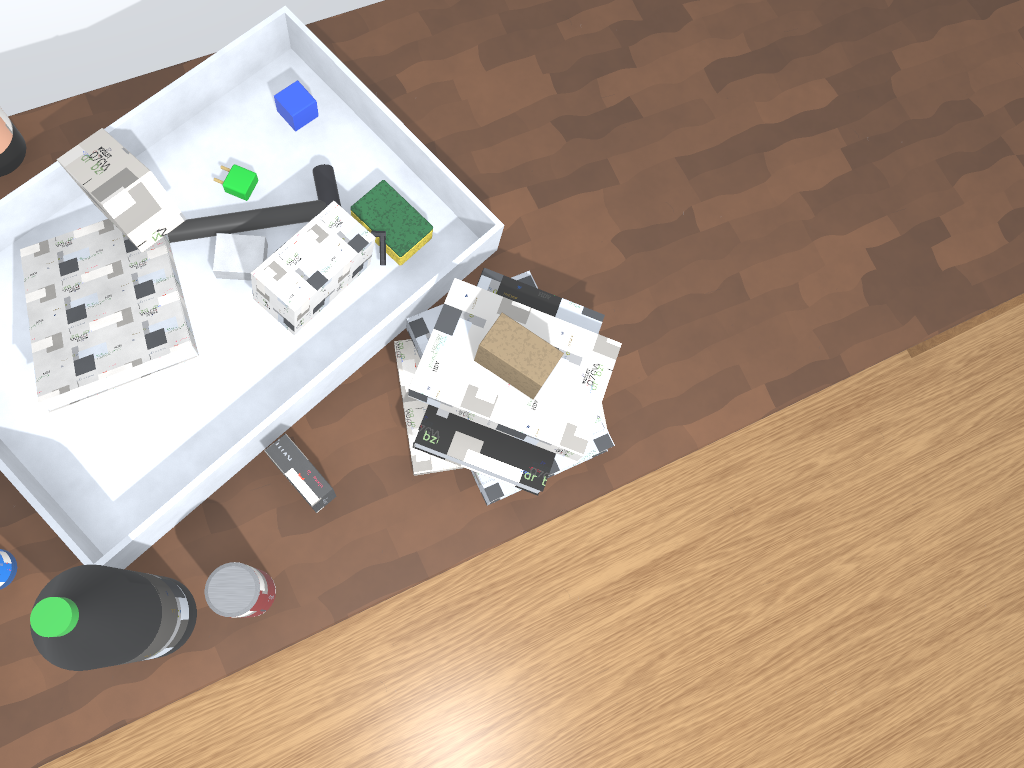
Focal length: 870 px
straight-line distance pixel 58,220 to the block at 238,255	9 in.
pixel 265,283 depth	38 in.
the bottle at 110,617 depth	28 in.
distance from the bottle at 110,617 to pixel 39,459	14 in.
